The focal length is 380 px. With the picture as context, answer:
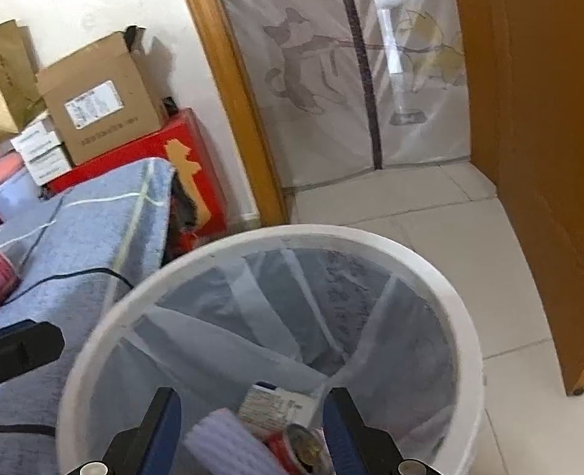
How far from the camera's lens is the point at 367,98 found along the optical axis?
1273 millimetres

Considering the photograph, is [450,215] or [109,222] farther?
[450,215]

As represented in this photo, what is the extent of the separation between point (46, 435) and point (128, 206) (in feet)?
0.993

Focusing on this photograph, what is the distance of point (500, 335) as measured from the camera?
2.461ft

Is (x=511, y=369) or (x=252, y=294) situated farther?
(x=511, y=369)

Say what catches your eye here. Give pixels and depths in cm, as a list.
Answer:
- small white carton (276, 405): 27.6 cm
- white bin (312, 235): 27.8 cm
- red can (300, 454): 20.5 cm
- blue-clothed table (80, 254): 33.8 cm

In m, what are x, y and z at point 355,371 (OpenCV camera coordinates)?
(0.055, 0.110, 0.300)

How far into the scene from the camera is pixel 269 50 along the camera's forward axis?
1.148m

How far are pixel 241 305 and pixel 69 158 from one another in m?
0.778

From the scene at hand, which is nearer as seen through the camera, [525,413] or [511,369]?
[525,413]

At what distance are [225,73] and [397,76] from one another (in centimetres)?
63.9

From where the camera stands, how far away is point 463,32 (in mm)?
1100

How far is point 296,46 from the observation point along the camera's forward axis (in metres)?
1.151

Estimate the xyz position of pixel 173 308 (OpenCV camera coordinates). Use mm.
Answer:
(-91, 53, 278)

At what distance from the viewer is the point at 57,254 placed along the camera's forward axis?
344 millimetres

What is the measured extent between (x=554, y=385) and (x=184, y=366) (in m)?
0.745

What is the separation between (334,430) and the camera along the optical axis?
99mm

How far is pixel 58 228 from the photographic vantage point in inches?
15.60
